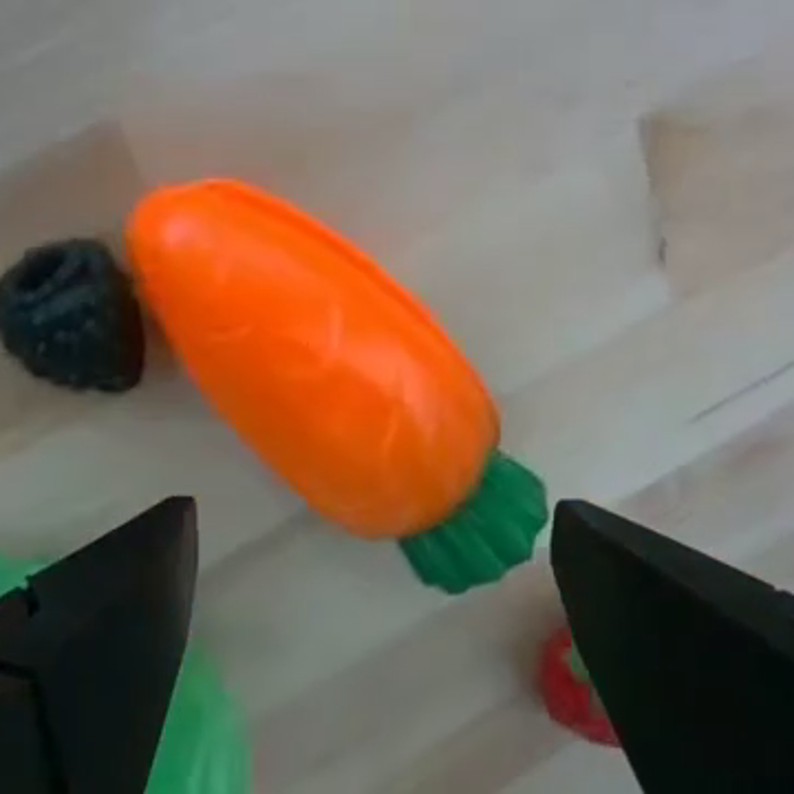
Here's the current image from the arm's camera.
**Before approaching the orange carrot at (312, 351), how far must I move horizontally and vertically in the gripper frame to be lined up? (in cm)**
left: 1.0 / up: 2.6

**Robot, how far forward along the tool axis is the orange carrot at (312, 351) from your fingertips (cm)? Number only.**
0.9

